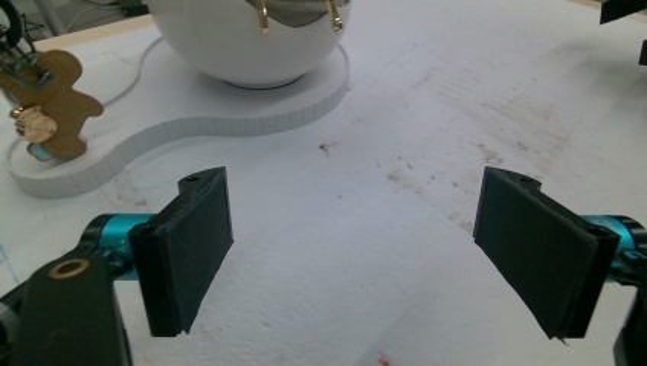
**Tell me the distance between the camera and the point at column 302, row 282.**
15.5 cm

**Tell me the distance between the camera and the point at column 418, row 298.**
15.4 cm

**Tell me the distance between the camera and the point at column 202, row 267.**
8.5 cm

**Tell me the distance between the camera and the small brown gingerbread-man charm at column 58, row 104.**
16.4 cm

